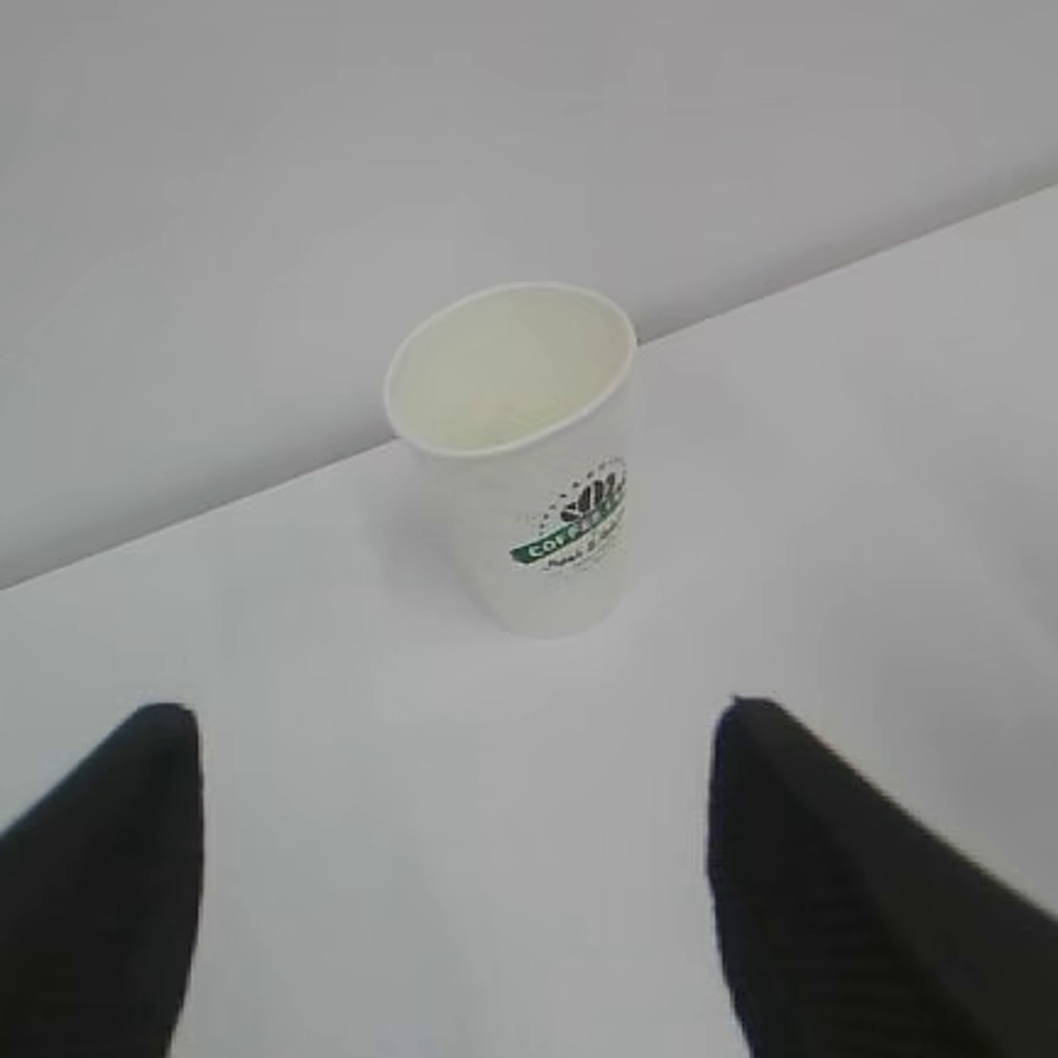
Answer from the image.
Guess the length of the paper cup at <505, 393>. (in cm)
The longest side of the paper cup at <505, 393> is approximately 12.8 cm.
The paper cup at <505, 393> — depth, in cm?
The estimated depth of the paper cup at <505, 393> from the camera is 45.8 cm.
